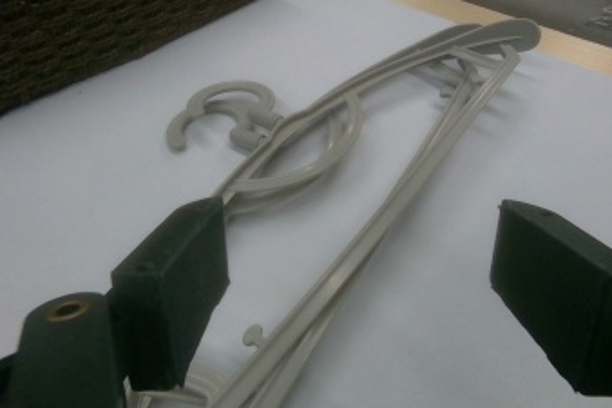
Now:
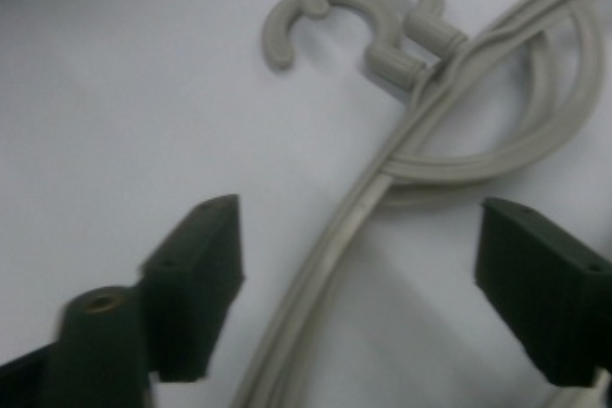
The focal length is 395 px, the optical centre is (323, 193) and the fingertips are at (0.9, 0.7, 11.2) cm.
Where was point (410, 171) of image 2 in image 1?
[247, 187]
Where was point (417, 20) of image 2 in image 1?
[255, 111]
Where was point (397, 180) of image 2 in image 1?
[241, 195]
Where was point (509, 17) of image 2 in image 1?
[311, 105]
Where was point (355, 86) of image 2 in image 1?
[226, 155]
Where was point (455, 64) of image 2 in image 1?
[274, 129]
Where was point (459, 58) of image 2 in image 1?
[276, 126]
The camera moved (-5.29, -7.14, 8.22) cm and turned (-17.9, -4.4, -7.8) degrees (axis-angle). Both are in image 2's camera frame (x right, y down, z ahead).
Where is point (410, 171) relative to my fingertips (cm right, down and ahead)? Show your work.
In image 1: (247, 187)
Lens distortion: small
Without the rotation = (247, 187) rotated by (17.9, 4.4, 7.8) degrees = (285, 51)
Shift in x = 285 - 410 = -125 px
Pixels from centre = 285 - 323 = -38 px
Depth = (focal length × move right - pixels from centre × move ahead) / shift = (395 × (-5.29) - (-38) × 8.22) / (-125) = (-2089.55 - (-312.36)) / (-125) = -1777.19 / (-125) = 14.2 cm
Right of the camera = (x - centre x) × depth / focal length = (410 - 323) × 14.2 / 395 = 3.1 cm
Down from the camera = (y - centre y) × depth / focal length = (171 - 193) × 14.2 / 395 = -0.8 cm
Offset = (right, down, depth) - fingertips = (3.1, -0.8, 14.2) - (0.9, 0.7, 11.2) = (2.2, -1.5, 3.0) cm
Would closing now pinch that exact spot? no
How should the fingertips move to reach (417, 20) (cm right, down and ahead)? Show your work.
In image 1: (255, 111)
Lens distortion: small
Without the rotation = (255, 111) rotated by (17.9, 4.4, 7.8) degrees = (302, -38)
Shift in x = 302 - 417 = -115 px
Pixels from centre = 302 - 323 = -21 px
Depth = (focal length × move right - pixels from centre × move ahead) / shift = (395 × (-5.29) - (-21) × 8.22) / (-115) = (-2089.55 - (-172.62)) / (-115) = -1916.93 / (-115) = 16.7 cm
Right of the camera = (x - centre x) × depth / focal length = (417 - 323) × 16.7 / 395 = 4.0 cm
Down from the camera = (y - centre y) × depth / focal length = (20 - 193) × 16.7 / 395 = -7.3 cm
Offset = (right, down, depth) - fingertips = (4.0, -7.3, 16.7) - (0.9, 0.7, 11.2) = (3.1, -8.0, 5.5) cm
Would closing now pinch that exact spot? no
